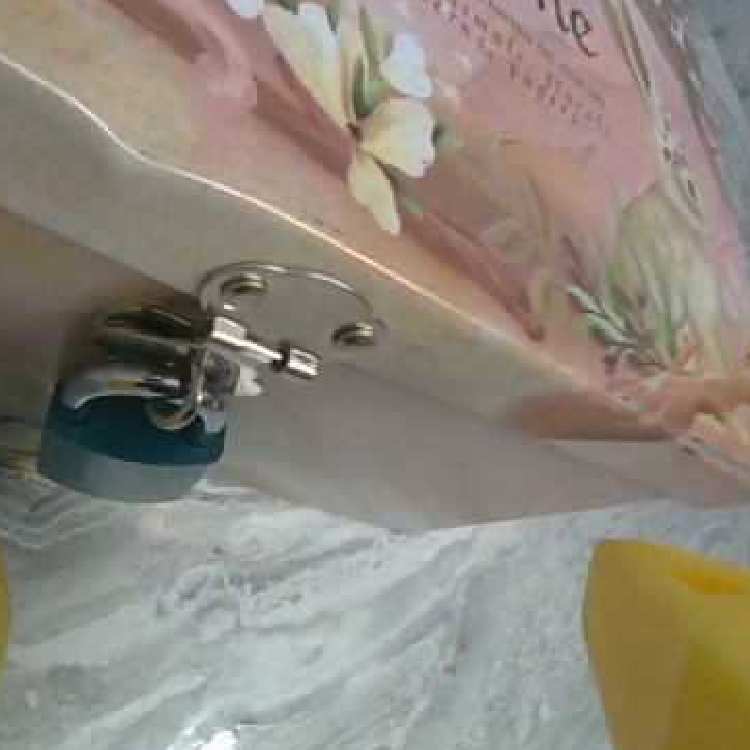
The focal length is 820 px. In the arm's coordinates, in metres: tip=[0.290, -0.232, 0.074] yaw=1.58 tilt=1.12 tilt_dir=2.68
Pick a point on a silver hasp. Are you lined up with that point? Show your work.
Silver hasp: at (284, 326)
Where the gripper would land if lowered vertically: (43, 621)
Gap right in the picture ≈ -0.014 m (as if seen from straight overhead; perspective puts the point's pixel right of the landing spot)
Gap up in the picture ≈ 0.024 m
Picture right, in the arm's axes = (cos(yaw), sin(yaw)) = (cos(1.58), sin(1.58)) = (-0.009, 1.000)
Picture up, in the arm's axes = (-sin(yaw), cos(yaw)) = (-1.000, -0.009)
Move = gap right · picture right + gap up · picture up = -0.014 · (-0.009, 1.000) + 0.024 · (-1.000, -0.009) = (-0.024, -0.014) m
Target = tip + move = (0.290, -0.232) + (-0.024, -0.014) = (0.266, -0.246) m
Length of the move = √((-0.024)² + (-0.014)²) = 0.028 m
Lined up (within 0.02 m)? 0.028 ≥ 0.02, so no
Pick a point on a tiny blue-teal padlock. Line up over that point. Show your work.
Tiny blue-teal padlock: at (127, 442)
Where the gripper would land if lowered vertically: (43, 621)
Gap right in the picture ≈ -0.010 m (as if seen from straight overhead; perspective puts the point's pixel right of the landing spot)
Gap up in the picture ≈ 0.020 m
Picture right, in the arm's axes = (cos(yaw), sin(yaw)) = (cos(1.58), sin(1.58)) = (-0.009, 1.000)
Picture up, in the arm's axes = (-sin(yaw), cos(yaw)) = (-1.000, -0.009)
Move = gap right · picture right + gap up · picture up = -0.010 · (-0.009, 1.000) + 0.020 · (-1.000, -0.009) = (-0.020, -0.010) m
Target = tip + move = (0.290, -0.232) + (-0.020, -0.010) = (0.270, -0.242) m
Length of the move = √((-0.020)² + (-0.010)²) = 0.022 m
Lined up before moving (within 0.02 m)? 0.022 ≥ 0.02, so no
